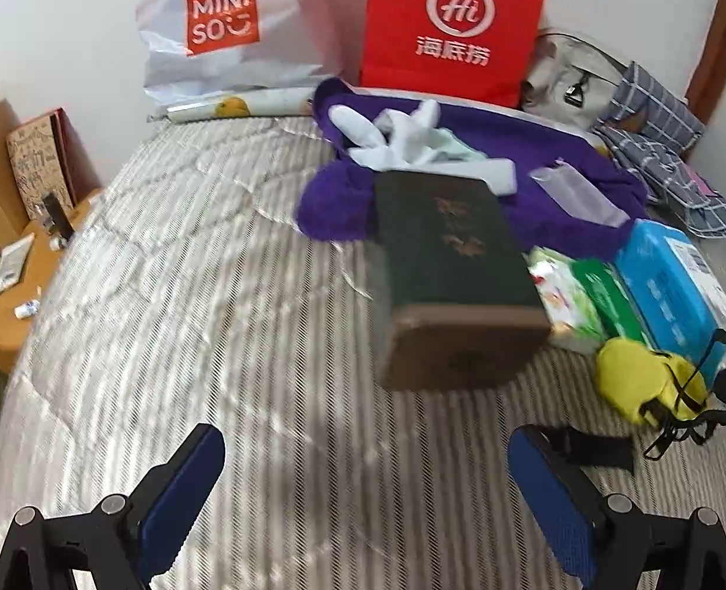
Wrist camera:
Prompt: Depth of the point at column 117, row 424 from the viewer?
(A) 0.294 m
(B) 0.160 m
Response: (B)

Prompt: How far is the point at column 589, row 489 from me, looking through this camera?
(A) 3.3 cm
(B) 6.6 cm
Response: (B)

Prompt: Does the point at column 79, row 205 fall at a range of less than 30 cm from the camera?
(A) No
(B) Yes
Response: (A)

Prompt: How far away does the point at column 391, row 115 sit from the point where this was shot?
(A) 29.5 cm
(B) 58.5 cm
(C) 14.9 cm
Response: (A)

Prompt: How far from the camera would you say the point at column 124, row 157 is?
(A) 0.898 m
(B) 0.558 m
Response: (B)

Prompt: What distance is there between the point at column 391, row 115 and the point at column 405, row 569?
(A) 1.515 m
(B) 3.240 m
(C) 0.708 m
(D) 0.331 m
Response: (D)

